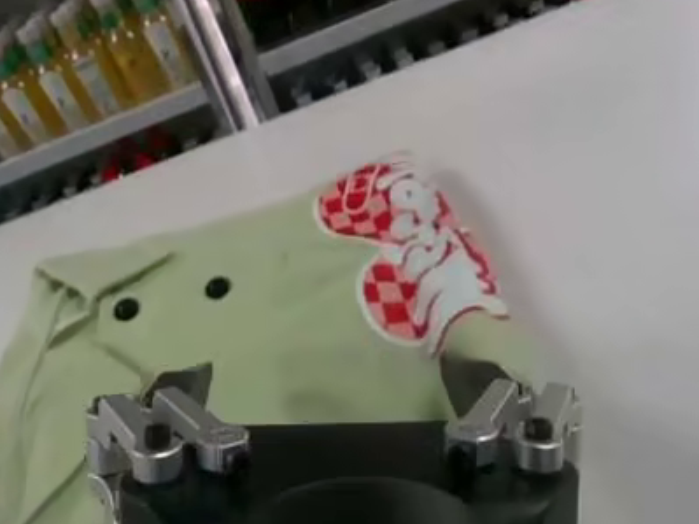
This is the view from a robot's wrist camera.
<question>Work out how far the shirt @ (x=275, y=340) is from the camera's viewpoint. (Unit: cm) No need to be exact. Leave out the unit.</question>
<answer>28</answer>
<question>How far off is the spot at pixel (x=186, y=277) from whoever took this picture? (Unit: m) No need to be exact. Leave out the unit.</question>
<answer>0.32</answer>
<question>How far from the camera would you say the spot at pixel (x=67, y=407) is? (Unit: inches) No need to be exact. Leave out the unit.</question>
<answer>11</answer>
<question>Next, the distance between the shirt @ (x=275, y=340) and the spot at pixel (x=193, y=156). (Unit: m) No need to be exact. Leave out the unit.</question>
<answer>0.32</answer>
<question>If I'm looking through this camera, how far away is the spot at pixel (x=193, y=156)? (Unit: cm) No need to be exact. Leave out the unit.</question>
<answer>54</answer>
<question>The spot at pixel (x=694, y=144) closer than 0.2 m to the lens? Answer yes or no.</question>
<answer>No.</answer>
